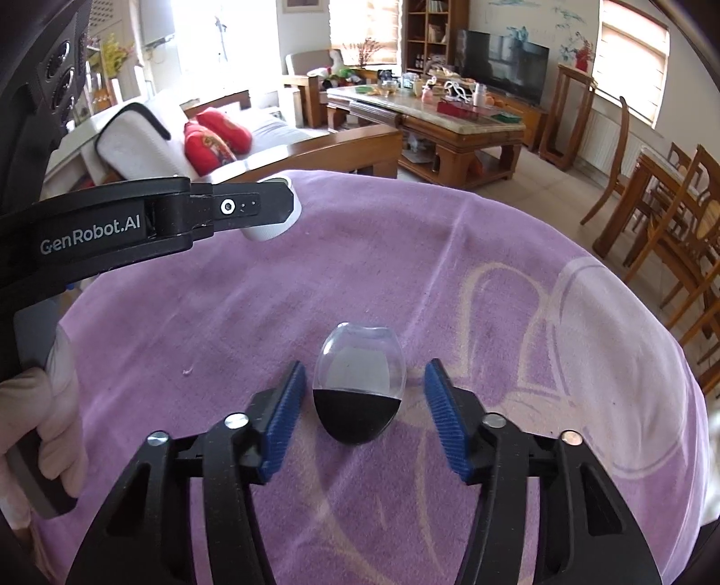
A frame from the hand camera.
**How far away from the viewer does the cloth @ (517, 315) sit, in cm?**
13.6

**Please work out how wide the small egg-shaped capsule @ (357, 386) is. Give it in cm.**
3.7

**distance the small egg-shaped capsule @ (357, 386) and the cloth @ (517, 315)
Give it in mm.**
95

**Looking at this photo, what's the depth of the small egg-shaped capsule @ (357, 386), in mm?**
109

